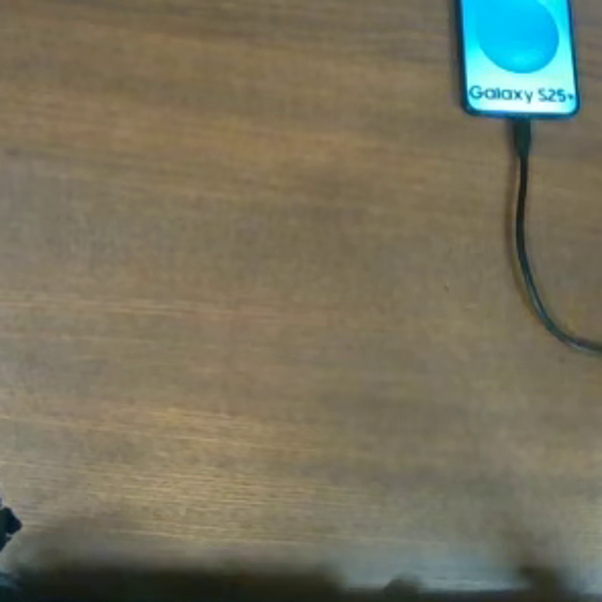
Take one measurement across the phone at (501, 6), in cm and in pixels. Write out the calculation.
Physical span ≈ 7.5 cm
Endpoints: (459, 9), (569, 2)
Apparent span = √((569 - 459)² + (9 - 2)²) = 110 px
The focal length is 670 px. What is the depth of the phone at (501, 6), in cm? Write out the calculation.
Distance = focal length × physical span / apparent span = 670 × 7.5 / 110 = 45.7 cm
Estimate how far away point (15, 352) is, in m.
0.355
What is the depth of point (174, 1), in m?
0.402
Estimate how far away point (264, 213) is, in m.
0.387
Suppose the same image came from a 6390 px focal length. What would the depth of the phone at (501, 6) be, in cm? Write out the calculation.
Distance = focal length × physical span / apparent span = 6390 × 7.5 / 110 = 435.7 cm
